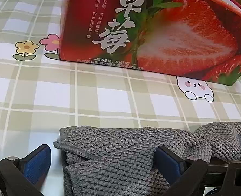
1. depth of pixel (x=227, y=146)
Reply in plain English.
Relative to the camera, pixel (x=227, y=146) sits at a depth of 19.6 cm.
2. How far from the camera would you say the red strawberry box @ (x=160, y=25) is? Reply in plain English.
The depth of the red strawberry box @ (x=160, y=25) is 21.9 cm.
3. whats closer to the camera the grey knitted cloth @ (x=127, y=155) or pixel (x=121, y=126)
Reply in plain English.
Between the grey knitted cloth @ (x=127, y=155) and pixel (x=121, y=126), the one more in the foreground is the grey knitted cloth @ (x=127, y=155).
